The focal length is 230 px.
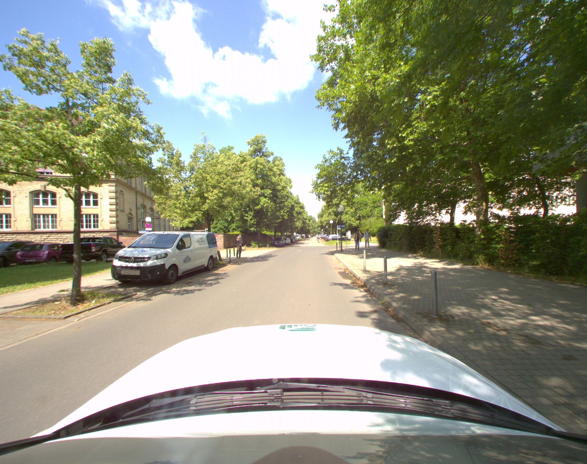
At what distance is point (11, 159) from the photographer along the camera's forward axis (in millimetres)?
5021

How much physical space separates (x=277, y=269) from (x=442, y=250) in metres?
8.95

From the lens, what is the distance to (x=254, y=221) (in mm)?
29925

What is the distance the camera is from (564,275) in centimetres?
653

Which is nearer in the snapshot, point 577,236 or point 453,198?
point 577,236

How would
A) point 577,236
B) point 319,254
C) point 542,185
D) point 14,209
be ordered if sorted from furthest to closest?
1. point 542,185
2. point 14,209
3. point 319,254
4. point 577,236

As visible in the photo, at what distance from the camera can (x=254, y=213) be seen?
1167 inches

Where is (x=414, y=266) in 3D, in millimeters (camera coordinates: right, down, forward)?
(5071, 1416, 9713)

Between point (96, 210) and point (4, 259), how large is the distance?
42.1 ft

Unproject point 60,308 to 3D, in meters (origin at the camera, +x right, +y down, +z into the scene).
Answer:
(-5.45, 1.76, 5.45)

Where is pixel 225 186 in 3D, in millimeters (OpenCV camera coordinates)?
(-3606, -2340, 12389)

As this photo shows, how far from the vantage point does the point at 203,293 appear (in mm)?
6622

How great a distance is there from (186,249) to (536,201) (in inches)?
1459

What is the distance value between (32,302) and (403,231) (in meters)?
18.1

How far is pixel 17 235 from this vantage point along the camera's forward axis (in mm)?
23430

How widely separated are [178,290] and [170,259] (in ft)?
4.86

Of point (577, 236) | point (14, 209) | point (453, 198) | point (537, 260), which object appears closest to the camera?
point (577, 236)

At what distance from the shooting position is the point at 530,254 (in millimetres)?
7150

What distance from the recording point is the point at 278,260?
48.6ft

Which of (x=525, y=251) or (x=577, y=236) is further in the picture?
(x=525, y=251)

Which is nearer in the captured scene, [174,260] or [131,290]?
[131,290]

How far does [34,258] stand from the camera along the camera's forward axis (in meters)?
14.1

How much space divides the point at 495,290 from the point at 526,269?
3.99 m
